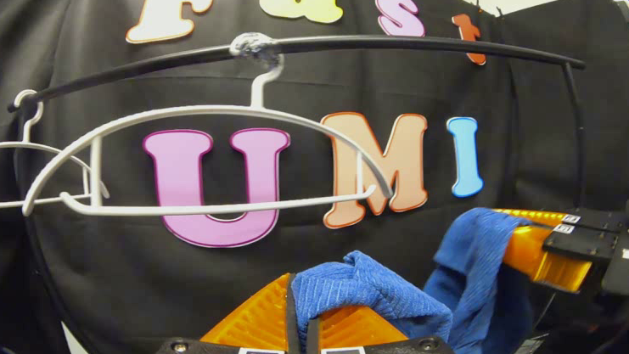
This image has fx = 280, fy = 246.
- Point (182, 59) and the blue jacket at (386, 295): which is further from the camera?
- point (182, 59)
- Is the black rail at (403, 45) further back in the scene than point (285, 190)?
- no
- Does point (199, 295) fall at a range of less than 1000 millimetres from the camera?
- yes
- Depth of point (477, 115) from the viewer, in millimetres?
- around 718 millimetres
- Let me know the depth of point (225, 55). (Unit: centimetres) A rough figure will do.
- around 22 centimetres
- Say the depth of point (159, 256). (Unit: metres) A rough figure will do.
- around 0.48 metres
